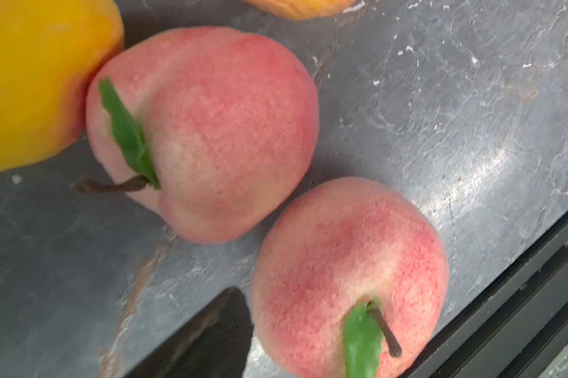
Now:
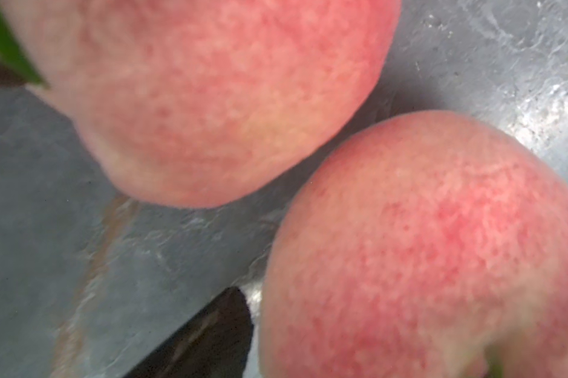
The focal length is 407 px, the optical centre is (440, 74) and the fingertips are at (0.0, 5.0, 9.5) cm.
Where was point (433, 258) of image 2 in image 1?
[339, 245]
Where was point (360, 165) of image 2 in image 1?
[303, 210]
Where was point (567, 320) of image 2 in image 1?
[410, 271]
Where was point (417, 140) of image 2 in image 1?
[330, 193]
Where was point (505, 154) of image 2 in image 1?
[376, 194]
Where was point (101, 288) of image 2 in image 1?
[132, 323]
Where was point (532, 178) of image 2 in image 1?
[389, 204]
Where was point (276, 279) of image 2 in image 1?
[262, 272]
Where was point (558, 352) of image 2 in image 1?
[406, 288]
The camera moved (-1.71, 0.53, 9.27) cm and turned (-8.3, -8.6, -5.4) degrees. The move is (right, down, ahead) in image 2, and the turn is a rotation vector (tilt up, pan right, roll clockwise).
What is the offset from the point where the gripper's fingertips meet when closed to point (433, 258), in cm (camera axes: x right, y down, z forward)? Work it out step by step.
Same point in image 1: (339, 245)
Lens distortion: small, but non-square pixels can throw off triangulation
Depth ~ 6.7 cm
Right of the camera ~ -0.1 cm
Down from the camera ~ 2.8 cm
From the fingertips = (right, down, depth) - fingertips = (-0.1, 2.8, 6.7) - (0.0, 5.0, 9.5) = (-0.1, -2.2, -2.8) cm
Is that point where the fingertips would close? no
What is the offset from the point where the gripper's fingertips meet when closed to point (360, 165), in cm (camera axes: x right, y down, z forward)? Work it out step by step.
Same point in image 1: (303, 210)
Lens distortion: small, but non-square pixels can throw off triangulation
Depth ~ 8.1 cm
Right of the camera = (x - centre x) * depth / focal length = (360 - 440) * 8.1 / 407 = -1.6 cm
Down from the camera = (y - centre y) * depth / focal length = (165 - 74) * 8.1 / 407 = 1.8 cm
From the fingertips = (right, down, depth) - fingertips = (-1.6, 1.8, 8.1) - (0.0, 5.0, 9.5) = (-1.6, -3.2, -1.4) cm
Is that point where the fingertips would close? no
